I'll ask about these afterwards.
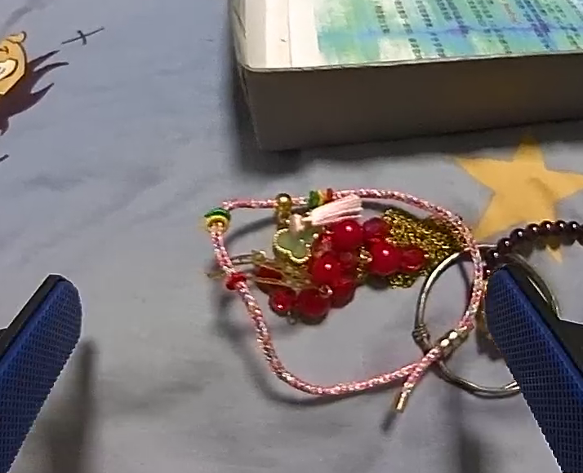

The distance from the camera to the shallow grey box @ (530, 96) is 0.152 m.
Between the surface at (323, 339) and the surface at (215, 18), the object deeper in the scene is the surface at (215, 18).
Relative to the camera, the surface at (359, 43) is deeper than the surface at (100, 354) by 0.060 m.
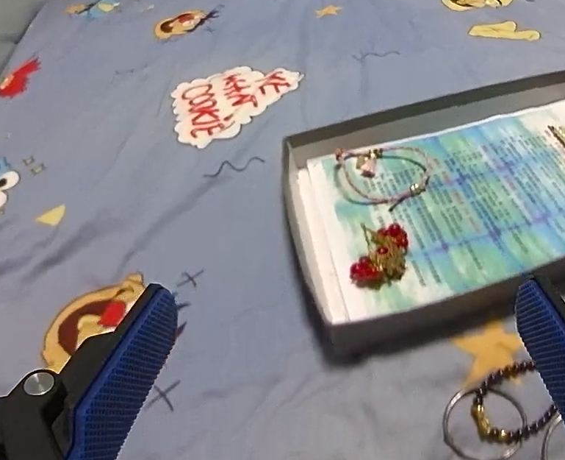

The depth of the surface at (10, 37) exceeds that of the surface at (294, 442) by 0.518 m.
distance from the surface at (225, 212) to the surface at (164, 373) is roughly 0.146 m
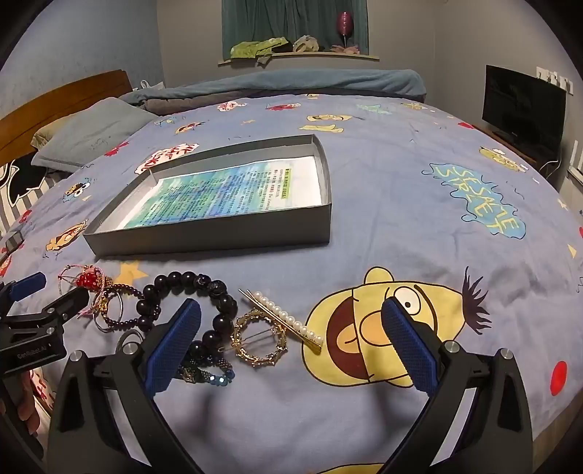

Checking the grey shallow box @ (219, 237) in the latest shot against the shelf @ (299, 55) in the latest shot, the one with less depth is the grey shallow box.
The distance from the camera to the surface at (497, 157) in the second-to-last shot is 0.343 m.
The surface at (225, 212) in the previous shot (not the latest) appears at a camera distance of 0.364 m.
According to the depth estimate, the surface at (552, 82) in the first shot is 0.146 m from the camera.
